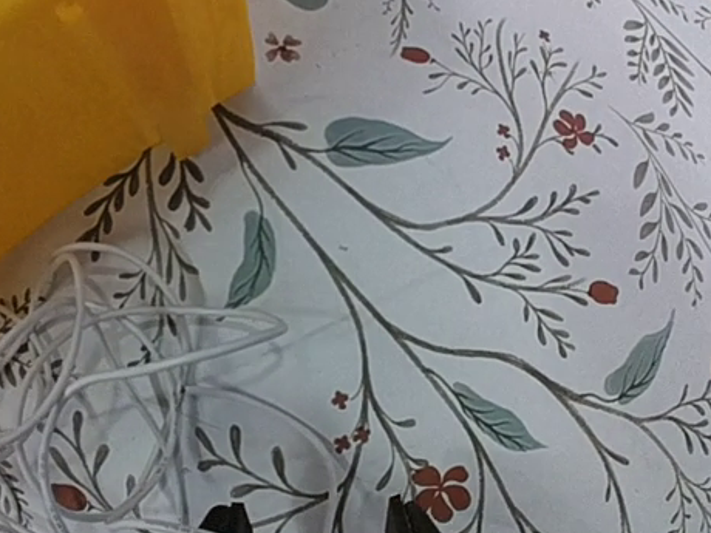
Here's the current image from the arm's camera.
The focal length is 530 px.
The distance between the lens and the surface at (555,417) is 5.0 inches.
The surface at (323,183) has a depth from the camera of 5.2 inches.
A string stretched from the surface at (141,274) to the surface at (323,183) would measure 2.0 inches.
